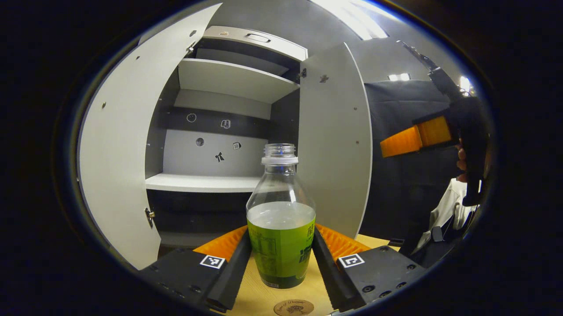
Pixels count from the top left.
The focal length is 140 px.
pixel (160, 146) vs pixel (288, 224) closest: Pixel (288, 224)
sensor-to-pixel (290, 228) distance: 88 mm
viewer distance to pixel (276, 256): 88 mm
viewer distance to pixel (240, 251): 81 mm
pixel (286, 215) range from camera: 92 mm
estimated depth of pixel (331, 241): 91 mm
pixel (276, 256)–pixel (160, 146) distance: 259 mm
